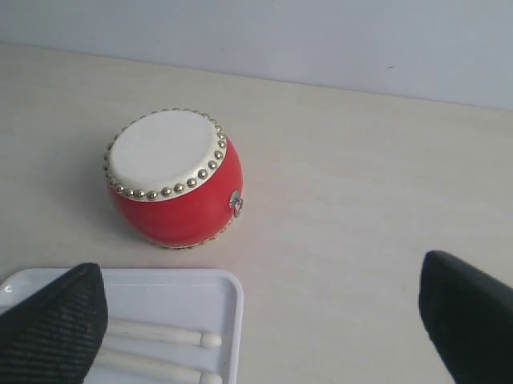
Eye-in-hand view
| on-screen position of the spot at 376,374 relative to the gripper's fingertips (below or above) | Below. |
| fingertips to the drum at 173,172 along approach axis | 243 mm. |
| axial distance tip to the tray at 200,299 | 225 mm. |
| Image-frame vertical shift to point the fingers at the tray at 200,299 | Down. |
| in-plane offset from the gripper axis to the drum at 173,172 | Left by 74 mm; down by 51 mm. |
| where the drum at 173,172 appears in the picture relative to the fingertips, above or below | Above. |
